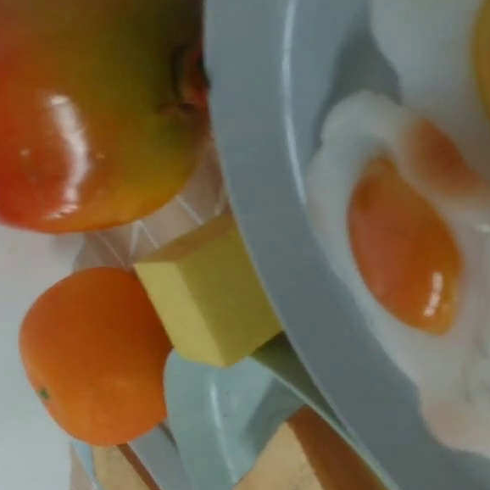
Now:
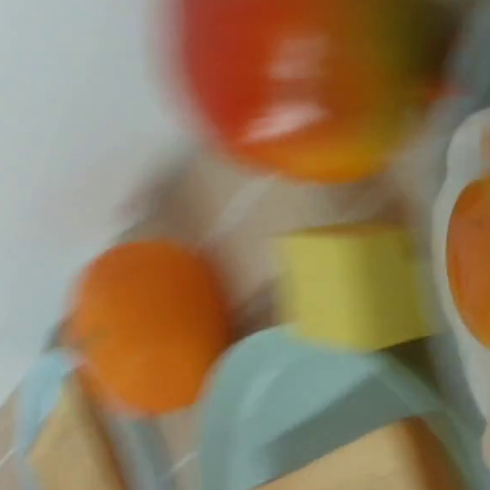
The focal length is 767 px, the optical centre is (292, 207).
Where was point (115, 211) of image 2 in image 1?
[39, 255]
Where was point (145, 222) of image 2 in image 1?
[77, 251]
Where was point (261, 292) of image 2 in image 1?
hidden
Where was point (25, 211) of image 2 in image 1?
out of view
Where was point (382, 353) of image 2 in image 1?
[265, 355]
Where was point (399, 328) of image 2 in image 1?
[258, 332]
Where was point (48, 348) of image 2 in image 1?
hidden
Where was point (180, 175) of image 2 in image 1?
hidden
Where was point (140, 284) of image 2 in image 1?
[58, 336]
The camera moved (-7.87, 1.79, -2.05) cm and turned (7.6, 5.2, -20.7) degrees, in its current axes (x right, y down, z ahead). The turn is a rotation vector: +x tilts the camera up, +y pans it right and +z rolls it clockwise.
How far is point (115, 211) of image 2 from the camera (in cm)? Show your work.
Match in image 1: (39, 255)
Lens distortion: small
With the camera's turn undone = (39, 255) rotated by (-7.6, -5.2, 20.7) degrees = (-62, 249)
Parallax in x = -62 − 115 = -177 px
Pixels from centre = -62 − 292 = -354 px
Depth = (focal length × move right − pixels from centre × move ahead) ÷ parallax = (767 × (-7.87) − (-354) × (-2.05)) ÷ (-177) = (-6036.29 − 725.7) ÷ (-177) = -6761.99 ÷ (-177) = 38.2 cm
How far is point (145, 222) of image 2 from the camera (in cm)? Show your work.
Match in image 1: (77, 251)
Lens distortion: small
With the camera's turn undone = (77, 251) rotated by (-7.6, -5.2, 20.7) degrees = (-22, 260)
Parallax in x = -22 − 145 = -167 px
Pixels from centre = -22 − 292 = -314 px
Depth = (focal length × move right − pixels from centre × move ahead) ÷ parallax = (767 × (-7.87) − (-314) × (-2.05)) ÷ (-167) = (-6036.29 − 643.7) ÷ (-167) = -6679.99 ÷ (-167) = 40.0 cm
